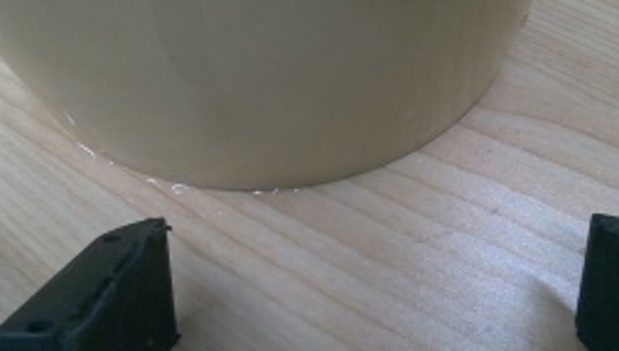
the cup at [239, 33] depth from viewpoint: 7.8 centimetres.
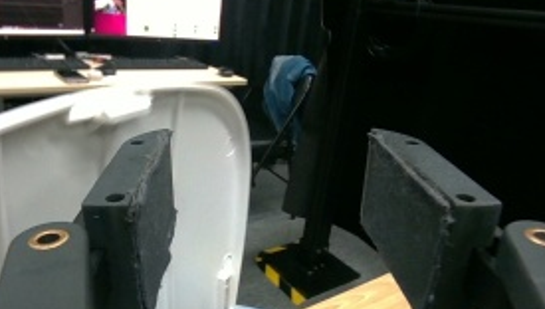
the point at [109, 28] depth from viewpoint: 181.5 centimetres.
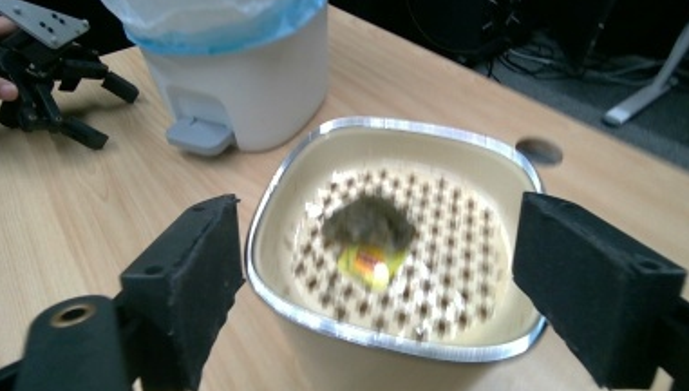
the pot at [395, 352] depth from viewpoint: 15.4 centimetres.
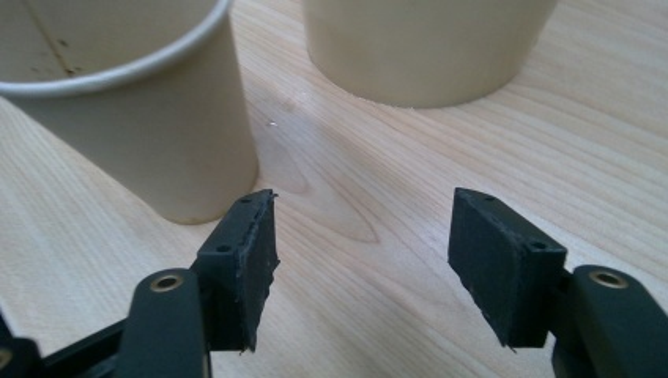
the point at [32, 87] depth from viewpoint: 7.7 centimetres.
